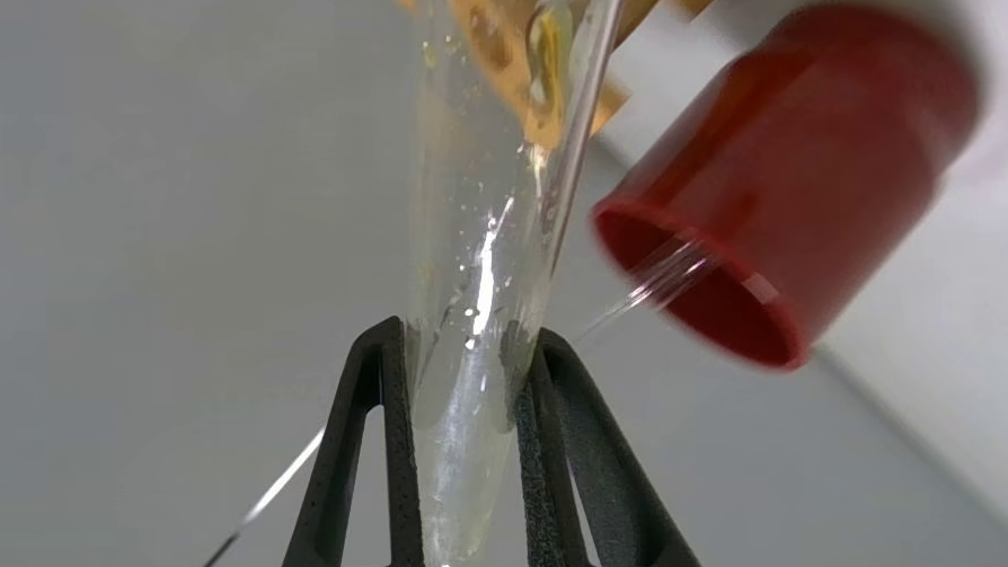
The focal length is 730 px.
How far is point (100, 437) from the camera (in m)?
0.418
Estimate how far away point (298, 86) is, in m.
0.399
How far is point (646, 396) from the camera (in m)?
0.428
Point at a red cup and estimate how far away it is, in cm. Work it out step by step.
Location: (785, 184)
Edges: (703, 90), (896, 248)
Span in the image = √((896 - 703)² + (248 - 90)²) = 249 px
True span ≈ 7.4 cm
Distance = focal length · true span / span in the image = 730 · 7.4 / 249 = 21.7 cm
